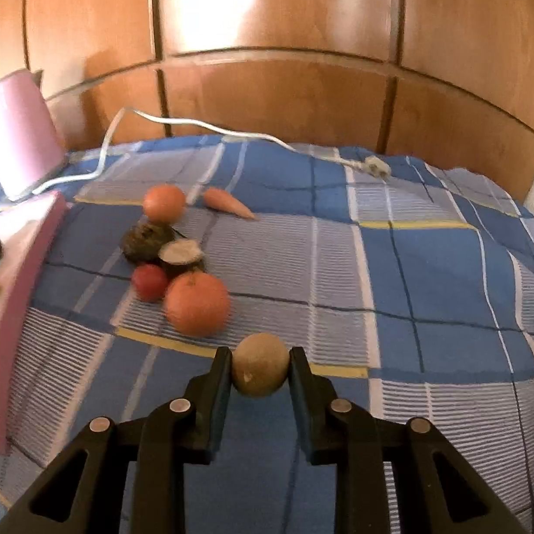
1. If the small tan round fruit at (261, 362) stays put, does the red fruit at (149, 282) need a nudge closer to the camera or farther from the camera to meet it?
Closer.
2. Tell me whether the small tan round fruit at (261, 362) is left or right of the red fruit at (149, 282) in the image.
Right.
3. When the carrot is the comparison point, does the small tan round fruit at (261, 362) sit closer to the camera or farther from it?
Closer.
